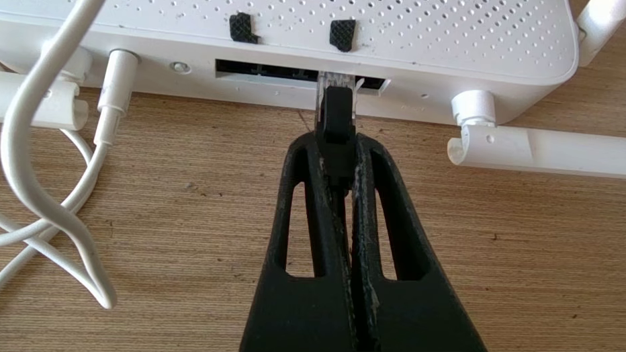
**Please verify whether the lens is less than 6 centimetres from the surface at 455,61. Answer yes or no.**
no

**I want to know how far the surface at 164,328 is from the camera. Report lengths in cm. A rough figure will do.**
13 centimetres

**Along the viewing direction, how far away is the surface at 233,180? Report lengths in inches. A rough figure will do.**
6 inches

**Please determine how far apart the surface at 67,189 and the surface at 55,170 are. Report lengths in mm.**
8 millimetres

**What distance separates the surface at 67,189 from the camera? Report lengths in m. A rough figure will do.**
0.14 metres

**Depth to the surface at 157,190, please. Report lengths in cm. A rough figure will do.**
14 centimetres

